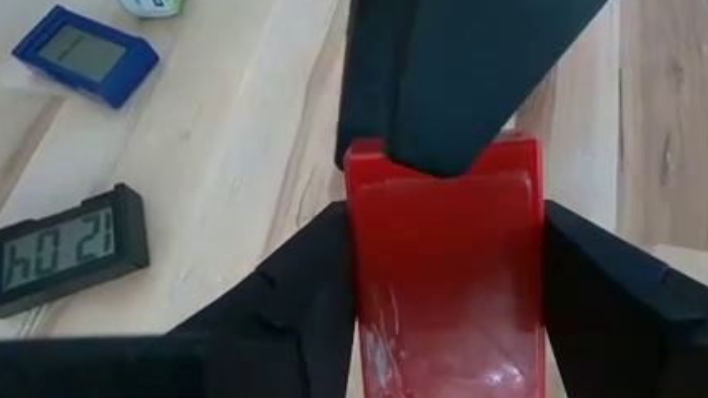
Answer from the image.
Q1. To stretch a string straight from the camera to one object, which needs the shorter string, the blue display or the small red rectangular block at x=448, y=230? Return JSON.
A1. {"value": "the small red rectangular block"}

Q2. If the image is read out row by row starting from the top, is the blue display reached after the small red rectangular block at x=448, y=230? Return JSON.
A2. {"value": "no"}

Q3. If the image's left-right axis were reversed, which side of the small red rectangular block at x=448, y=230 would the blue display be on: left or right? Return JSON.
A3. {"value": "right"}

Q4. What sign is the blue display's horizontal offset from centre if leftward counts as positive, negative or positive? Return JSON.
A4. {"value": "positive"}

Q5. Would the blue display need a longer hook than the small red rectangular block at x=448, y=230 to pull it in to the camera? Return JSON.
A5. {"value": "yes"}

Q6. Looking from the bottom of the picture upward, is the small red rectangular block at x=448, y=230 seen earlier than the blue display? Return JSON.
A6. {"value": "yes"}

